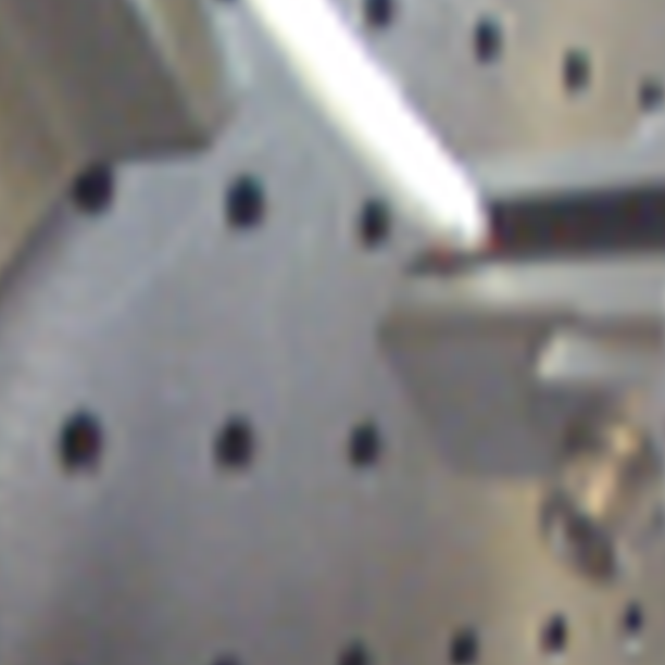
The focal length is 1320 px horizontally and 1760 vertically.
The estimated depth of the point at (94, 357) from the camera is 0.16 m.
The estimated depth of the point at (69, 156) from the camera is 0.15 m.
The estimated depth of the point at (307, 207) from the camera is 0.19 m.
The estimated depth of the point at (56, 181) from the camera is 0.15 m.
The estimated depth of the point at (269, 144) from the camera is 0.18 m.
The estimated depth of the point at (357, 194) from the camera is 0.19 m.
